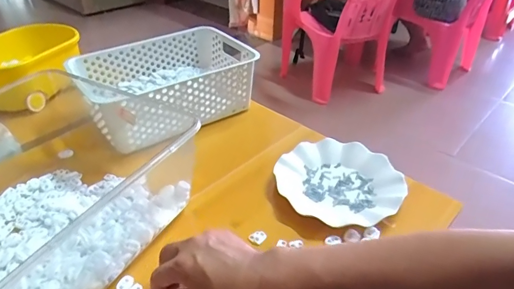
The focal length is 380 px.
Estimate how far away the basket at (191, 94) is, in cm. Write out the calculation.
Edge pixels: (64, 62), (250, 101)
Real span ≈ 36.1 cm
Span in the image = √((250 − 64)² + (101 − 62)²) = 190 px
Distance = focal length × real span / span in the image = 380 × 36.1 / 190 = 72.2 cm
